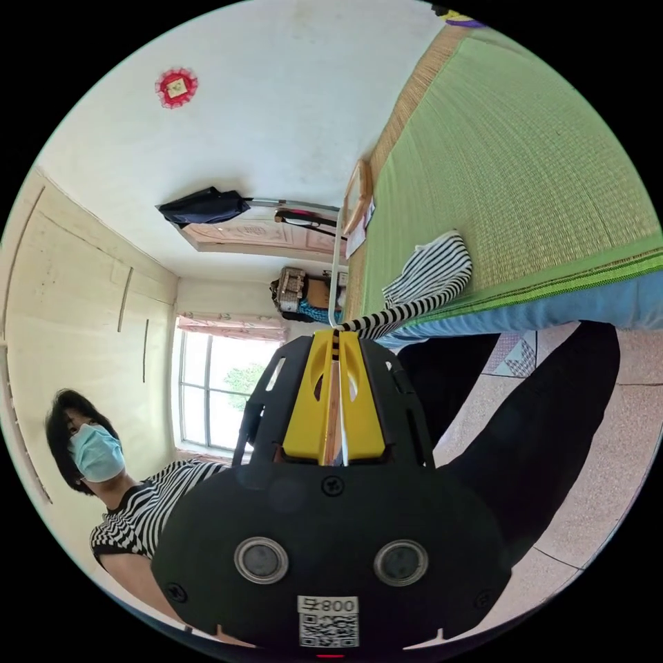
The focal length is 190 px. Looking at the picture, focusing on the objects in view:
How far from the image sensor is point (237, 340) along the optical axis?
355.5cm

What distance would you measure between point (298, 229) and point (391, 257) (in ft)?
5.47

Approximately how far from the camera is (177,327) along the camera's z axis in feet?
10.64

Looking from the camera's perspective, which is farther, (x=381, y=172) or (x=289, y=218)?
(x=289, y=218)

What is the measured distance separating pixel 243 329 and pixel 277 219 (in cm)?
239.3

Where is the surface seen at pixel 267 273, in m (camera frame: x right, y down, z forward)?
(-1.153, -1.089, 3.092)

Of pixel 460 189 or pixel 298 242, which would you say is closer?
pixel 460 189

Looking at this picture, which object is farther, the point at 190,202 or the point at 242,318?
the point at 242,318

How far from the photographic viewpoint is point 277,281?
3.06m

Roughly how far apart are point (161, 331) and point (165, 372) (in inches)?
33.95

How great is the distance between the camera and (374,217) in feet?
2.94

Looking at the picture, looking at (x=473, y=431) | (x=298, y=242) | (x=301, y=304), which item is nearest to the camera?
(x=473, y=431)

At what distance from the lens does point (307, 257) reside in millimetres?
2564

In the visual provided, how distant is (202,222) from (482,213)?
2.10m

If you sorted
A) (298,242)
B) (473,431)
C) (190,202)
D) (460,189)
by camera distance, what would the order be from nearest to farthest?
(460,189)
(473,431)
(190,202)
(298,242)

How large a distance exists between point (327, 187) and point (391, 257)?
3.662 feet

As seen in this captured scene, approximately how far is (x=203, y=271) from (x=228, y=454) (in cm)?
372.1

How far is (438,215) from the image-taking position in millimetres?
412

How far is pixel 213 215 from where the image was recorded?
4.355 feet

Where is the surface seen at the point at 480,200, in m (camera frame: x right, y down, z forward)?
(0.293, -0.275, 0.263)

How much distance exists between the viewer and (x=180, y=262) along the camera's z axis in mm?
2599

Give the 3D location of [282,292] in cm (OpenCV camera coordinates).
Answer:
(-78.9, -66.1, 277.4)

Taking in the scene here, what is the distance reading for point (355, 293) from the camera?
113.2 centimetres
